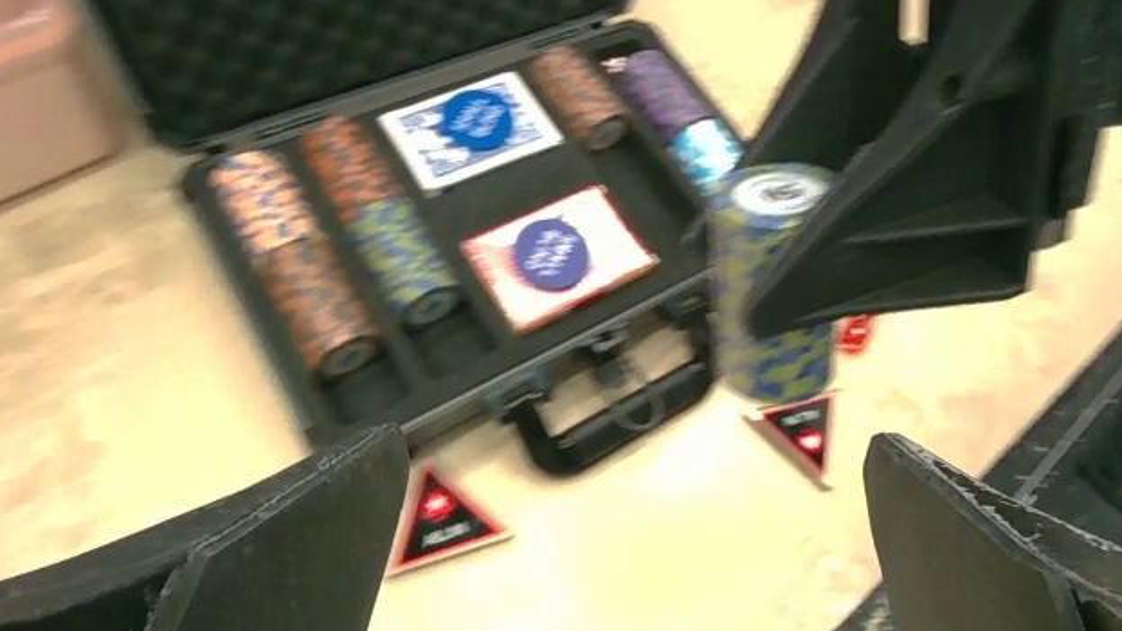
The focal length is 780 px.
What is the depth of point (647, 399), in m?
0.466
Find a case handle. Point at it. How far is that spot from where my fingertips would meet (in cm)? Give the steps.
Where the fingertips would meet: at (634, 444), depth ~ 14.8 cm
Case handle: at (564, 455), depth ~ 44.4 cm
Forward = object depth - fingertip depth = 44.4 - 14.8 = 29.6 cm
Right of the fingertips ~ -5.4 cm
Down from the fingertips ~ 5.5 cm
Straight-line distance = sqrt(forward**2 + right**2 + down**2) = sqrt(29.6**2 + (-5.4)**2 + 5.5**2) = 30.6 cm
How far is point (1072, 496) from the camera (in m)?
0.519
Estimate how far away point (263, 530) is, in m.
0.095
